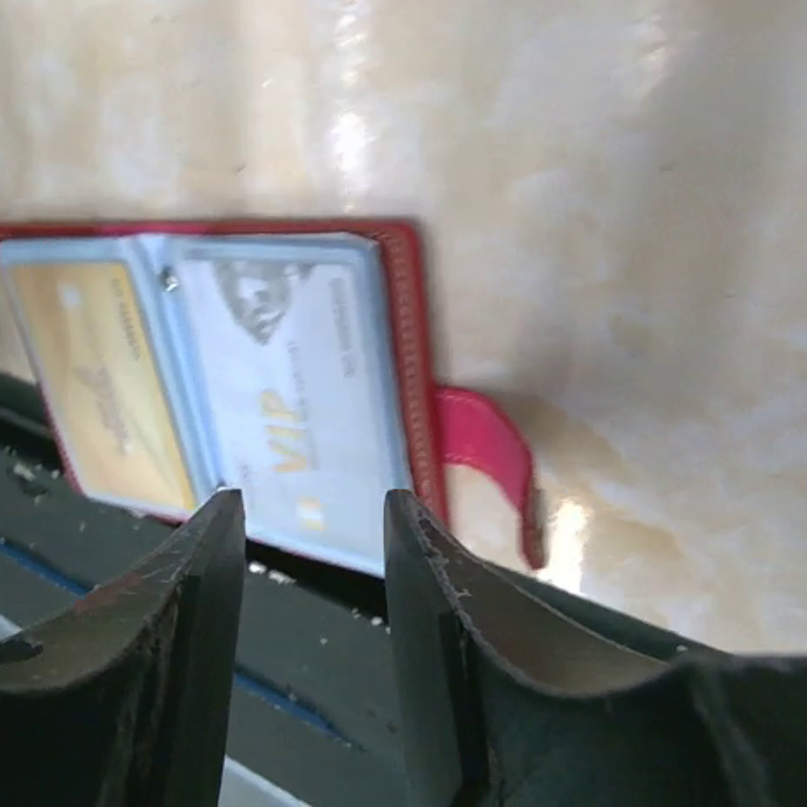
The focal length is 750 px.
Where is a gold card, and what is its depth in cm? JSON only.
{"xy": [76, 298], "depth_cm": 22.7}
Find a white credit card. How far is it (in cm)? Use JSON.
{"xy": [299, 408], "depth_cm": 19.7}
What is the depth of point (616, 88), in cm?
13.2
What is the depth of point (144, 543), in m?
0.286
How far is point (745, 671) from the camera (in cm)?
3.3
